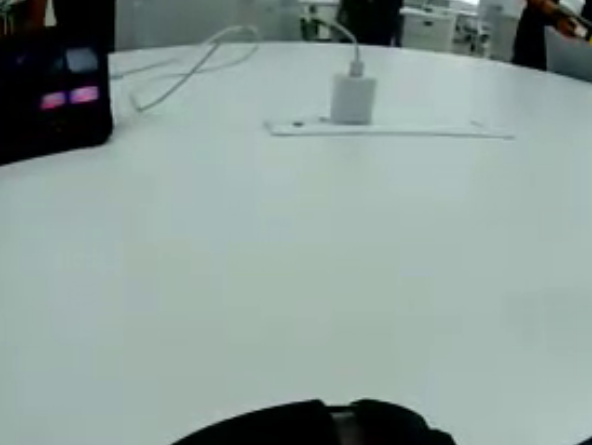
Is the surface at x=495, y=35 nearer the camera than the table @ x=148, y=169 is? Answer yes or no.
No.

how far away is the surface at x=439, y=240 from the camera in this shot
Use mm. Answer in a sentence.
Along the camera's viewing axis, the surface at x=439, y=240 is 306 mm out.

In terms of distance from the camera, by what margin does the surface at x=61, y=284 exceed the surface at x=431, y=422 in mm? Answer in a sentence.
Along the depth axis, the surface at x=61, y=284 lies beyond the surface at x=431, y=422 by 66 mm.

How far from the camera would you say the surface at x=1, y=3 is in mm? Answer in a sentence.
From the lens, the surface at x=1, y=3 is about 3784 mm away.

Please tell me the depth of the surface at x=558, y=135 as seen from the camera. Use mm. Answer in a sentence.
The surface at x=558, y=135 appears at a camera distance of 586 mm.

